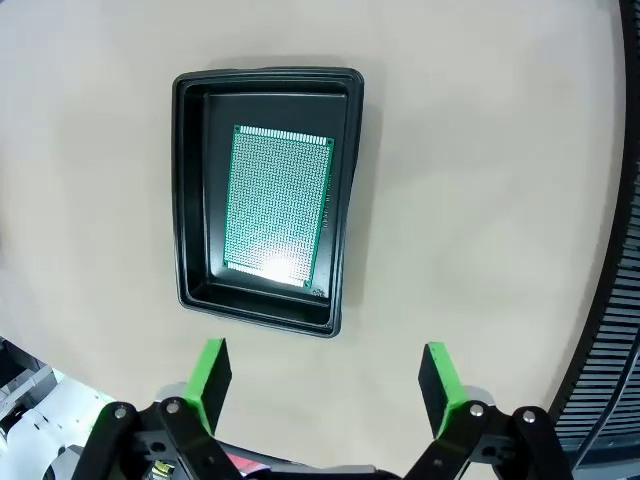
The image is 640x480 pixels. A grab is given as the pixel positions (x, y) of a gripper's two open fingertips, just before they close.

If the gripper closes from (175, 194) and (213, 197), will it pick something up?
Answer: Yes

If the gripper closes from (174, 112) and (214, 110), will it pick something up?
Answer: No

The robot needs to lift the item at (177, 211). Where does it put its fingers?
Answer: [[169, 181], [221, 190]]

